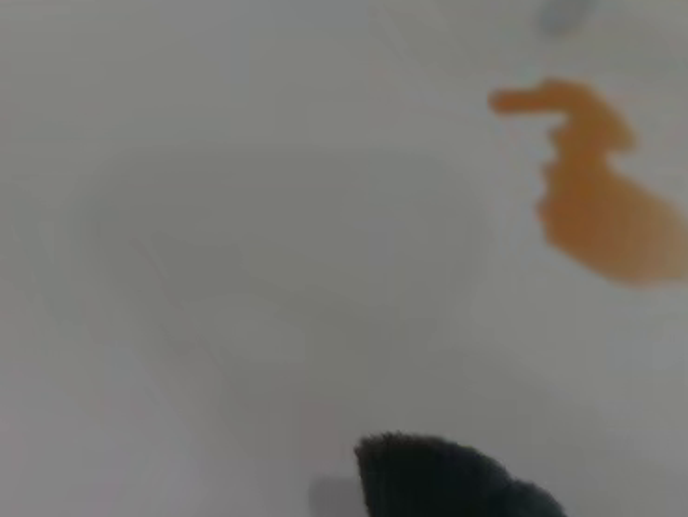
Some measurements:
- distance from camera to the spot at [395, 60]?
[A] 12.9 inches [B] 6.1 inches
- [A] 12.9 inches
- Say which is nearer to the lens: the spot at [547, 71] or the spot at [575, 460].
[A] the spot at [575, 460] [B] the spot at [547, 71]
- [A] the spot at [575, 460]
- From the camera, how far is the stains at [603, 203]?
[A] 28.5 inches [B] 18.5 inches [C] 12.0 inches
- [C] 12.0 inches
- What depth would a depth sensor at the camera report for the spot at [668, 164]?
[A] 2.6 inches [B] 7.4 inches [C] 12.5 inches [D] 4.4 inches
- [C] 12.5 inches
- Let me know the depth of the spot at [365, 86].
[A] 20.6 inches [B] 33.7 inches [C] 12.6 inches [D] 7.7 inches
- [C] 12.6 inches
